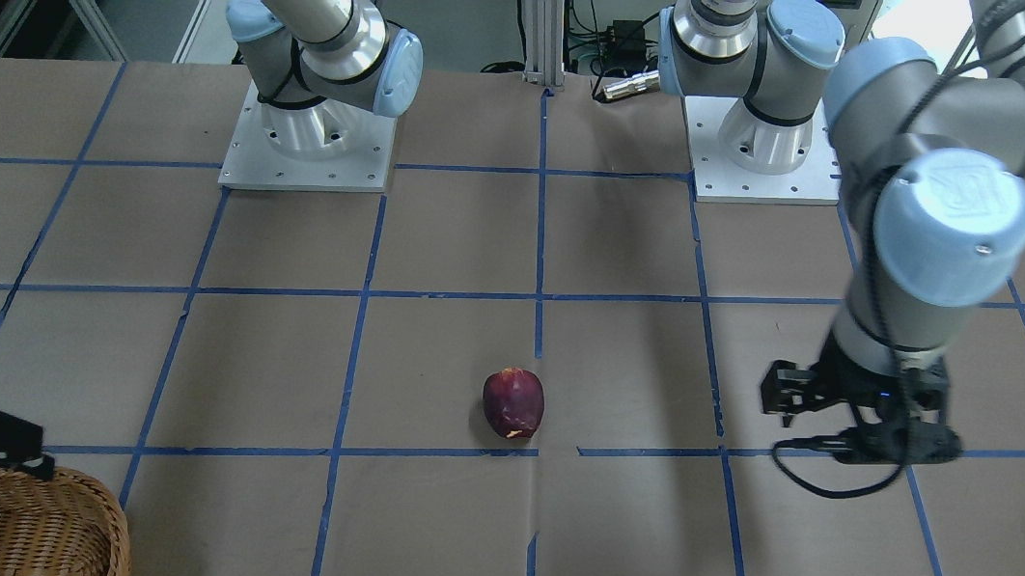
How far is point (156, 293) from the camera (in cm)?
94.1
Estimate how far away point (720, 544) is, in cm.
80.4
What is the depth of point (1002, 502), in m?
0.848
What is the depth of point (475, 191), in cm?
105.6
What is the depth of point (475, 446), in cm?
85.6
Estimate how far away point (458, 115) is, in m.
1.147
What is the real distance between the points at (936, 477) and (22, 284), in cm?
126.8
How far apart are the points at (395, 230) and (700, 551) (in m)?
0.640
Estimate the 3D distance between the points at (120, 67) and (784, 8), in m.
1.104
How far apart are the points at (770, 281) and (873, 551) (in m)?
0.402
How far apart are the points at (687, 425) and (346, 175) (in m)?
0.652
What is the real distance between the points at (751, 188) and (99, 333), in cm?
96.7
